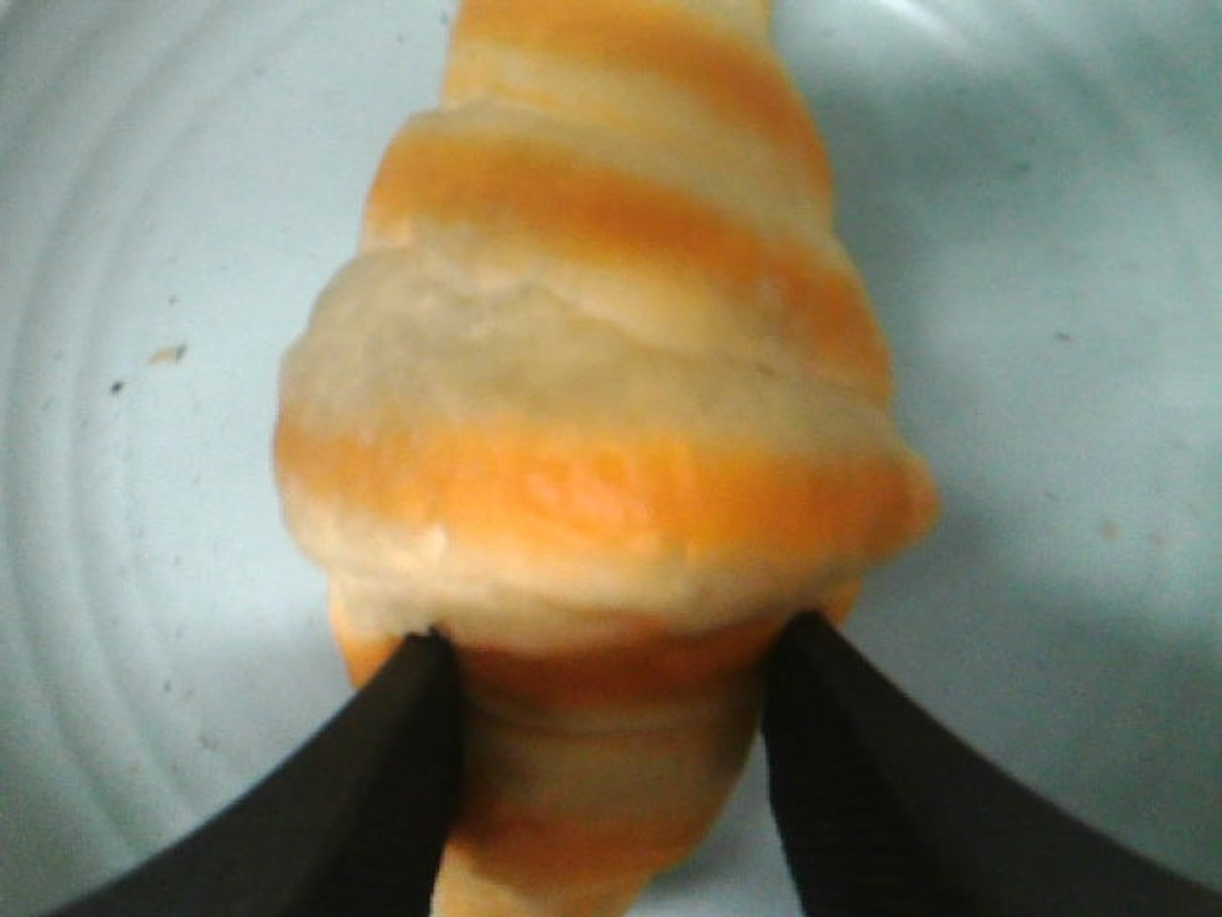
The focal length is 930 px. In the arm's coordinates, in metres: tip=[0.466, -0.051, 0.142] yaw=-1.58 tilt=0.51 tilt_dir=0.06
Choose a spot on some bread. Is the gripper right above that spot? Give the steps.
Bread: at (590, 440)
Spot straight below the gripper: (624, 692)
Error right in the image ≈ -0.001 m
Error up in the image ≈ 0.028 m
Image right, in the arm's axes = (cos(yaw), sin(yaw)) = (cos(-1.58), sin(-1.58)) = (-0.009, -1.000)
Image up, in the arm's axes = (-sin(yaw), cos(yaw)) = (1.000, -0.009)
Move = error right × image right + error up × image up = -0.001 × (-0.009, -1.000) + 0.028 × (1.000, -0.009) = (0.028, 0.001) m
Target = tip + move = (0.466, -0.051) + (0.028, 0.001) = (0.494, -0.050) m
Distance to move = √(0.028² + 0.001²) = 0.028 m
Lined up (within 0.02 m)? 0.028 ≥ 0.02, so no
